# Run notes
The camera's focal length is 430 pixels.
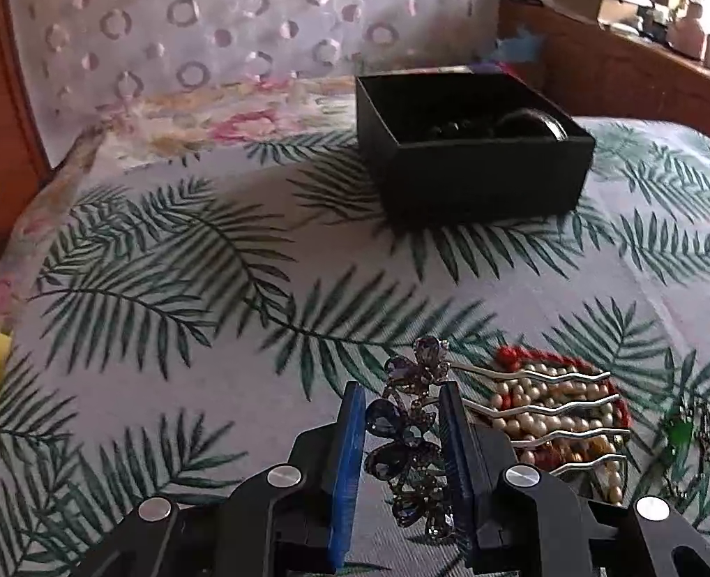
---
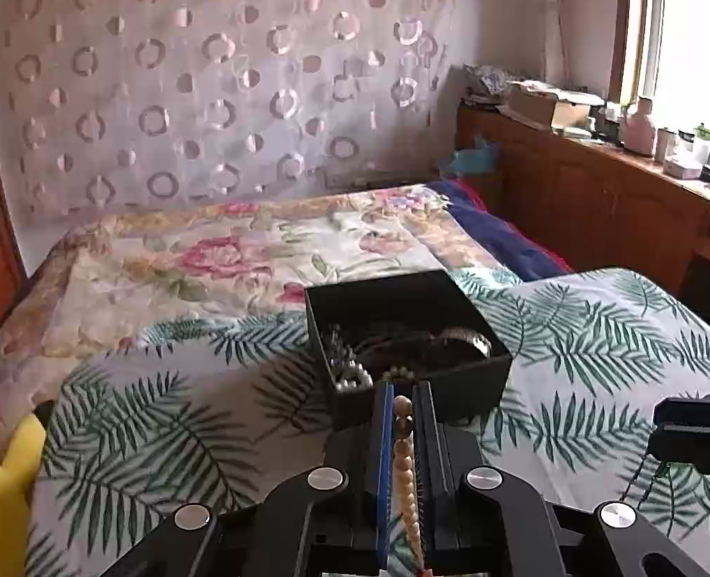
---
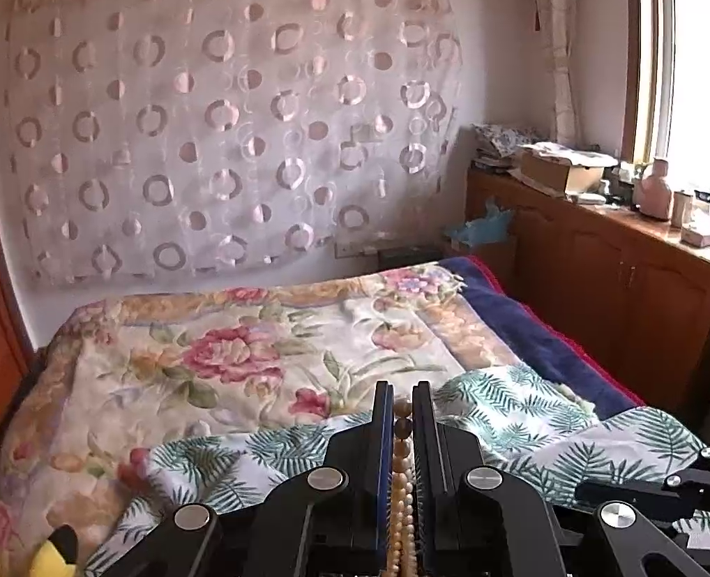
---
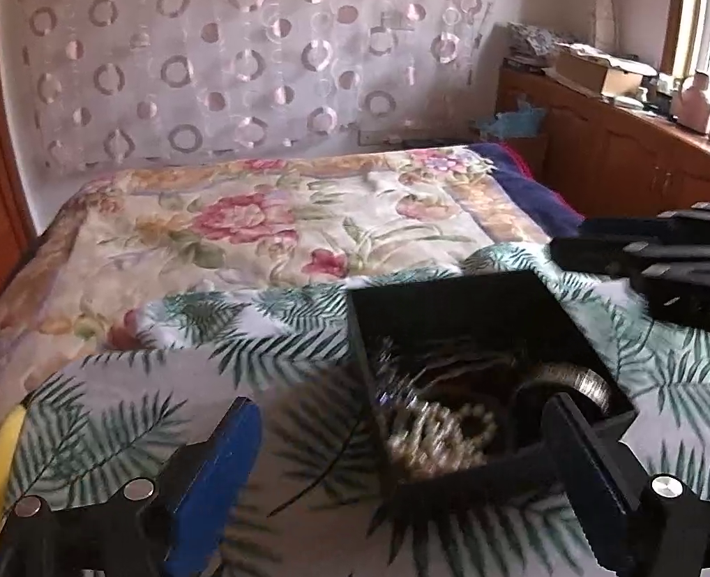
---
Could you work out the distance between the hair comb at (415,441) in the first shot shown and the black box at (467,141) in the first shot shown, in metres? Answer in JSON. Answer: {"estimate_m": 0.156}
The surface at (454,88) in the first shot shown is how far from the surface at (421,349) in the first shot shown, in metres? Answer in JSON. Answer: {"estimate_m": 0.252}
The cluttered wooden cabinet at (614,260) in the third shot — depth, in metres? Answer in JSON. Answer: {"estimate_m": 1.397}
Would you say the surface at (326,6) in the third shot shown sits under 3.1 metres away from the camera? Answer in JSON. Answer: {"estimate": true}
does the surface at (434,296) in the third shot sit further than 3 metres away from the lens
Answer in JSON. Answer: {"estimate": false}
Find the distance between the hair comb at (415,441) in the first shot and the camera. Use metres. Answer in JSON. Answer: {"estimate_m": 0.119}
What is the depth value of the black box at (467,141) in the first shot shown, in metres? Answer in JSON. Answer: {"estimate_m": 0.208}
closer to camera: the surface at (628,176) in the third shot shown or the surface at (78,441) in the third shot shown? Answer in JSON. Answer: {"estimate": "surface at (78,441) in the third shot shown"}
